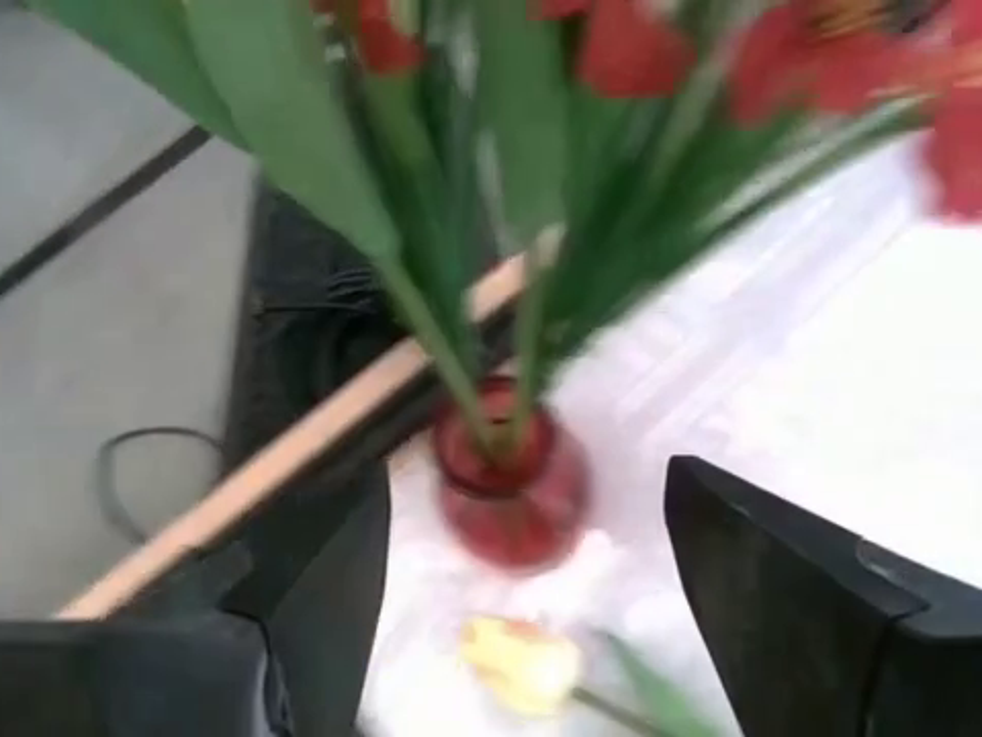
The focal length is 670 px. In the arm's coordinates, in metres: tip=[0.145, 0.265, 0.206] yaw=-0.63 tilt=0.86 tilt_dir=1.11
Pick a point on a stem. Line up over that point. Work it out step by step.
Stem: at (579, 695)
Where the gripper would land: (583, 644)
Gap right in the image ≈ -0.002 m
Gap up in the image ≈ -0.020 m
Image right, in the arm's axes = (cos(yaw), sin(yaw)) = (cos(-0.63), sin(-0.63)) = (0.808, -0.589)
Image up, in the arm's axes = (-sin(yaw), cos(yaw)) = (0.589, 0.808)
Move = gap right × image right + gap up × image up = -0.002 × (0.808, -0.589) + (-0.020) × (0.589, 0.808) = (-0.013, -0.015) m
Goal = tip + move = (0.145, 0.265) + (-0.013, -0.015) = (0.132, 0.250) m
Length of the move = √((-0.013)² + (-0.015)²) = 0.01985 m
Lined up before moving (within 0.02 m)? 0.01985 < 0.02, so yes
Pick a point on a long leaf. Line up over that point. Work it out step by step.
Long leaf: at (285, 101)
Where the gripper would land: (583, 644)
Gap right in the image ≈ -0.039 m
Gap up in the image ≈ 0.069 m
Image right, in the arm's axes = (cos(yaw), sin(yaw)) = (cos(-0.63), sin(-0.63)) = (0.808, -0.589)
Image up, in the arm's axes = (-sin(yaw), cos(yaw)) = (0.589, 0.808)
Move = gap right × image right + gap up × image up = -0.039 × (0.808, -0.589) + 0.069 × (0.589, 0.808) = (0.009, 0.079) m
Goal = tip + move = (0.145, 0.265) + (0.009, 0.079) = (0.154, 0.344) m
Length of the move = √(0.009² + 0.079²) = 0.080 m
Lined up before moving (within 0.02 m)? 0.080 ≥ 0.02, so no
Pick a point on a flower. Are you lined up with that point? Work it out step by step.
Flower: at (635, 54)
Where the gripper would land: (583, 644)
Gap right in the image ≈ 0.025 m
Gap up in the image ≈ 0.061 m
Image right, in the arm's axes = (cos(yaw), sin(yaw)) = (cos(-0.63), sin(-0.63)) = (0.808, -0.589)
Image up, in the arm's axes = (-sin(yaw), cos(yaw)) = (0.589, 0.808)
Move = gap right × image right + gap up × image up = 0.025 × (0.808, -0.589) + 0.061 × (0.589, 0.808) = (0.056, 0.035) m
Goal = tip + move = (0.145, 0.265) + (0.056, 0.035) = (0.201, 0.300) m
Length of the move = √(0.056² + 0.035²) = 0.066 m
Lined up (within 0.02 m)? 0.066 ≥ 0.02, so no
